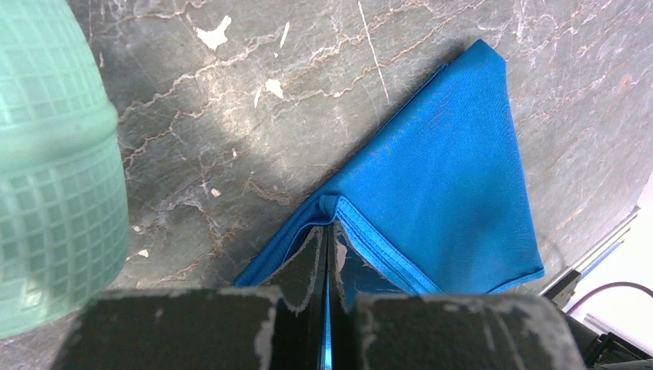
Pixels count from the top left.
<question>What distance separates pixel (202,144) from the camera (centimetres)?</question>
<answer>10.9 centimetres</answer>
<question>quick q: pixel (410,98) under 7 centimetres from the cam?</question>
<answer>no</answer>
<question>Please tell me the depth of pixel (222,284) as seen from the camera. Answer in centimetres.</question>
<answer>13.8 centimetres</answer>
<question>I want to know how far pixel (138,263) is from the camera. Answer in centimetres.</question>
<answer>11.4 centimetres</answer>
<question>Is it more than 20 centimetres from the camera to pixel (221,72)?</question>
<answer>no</answer>
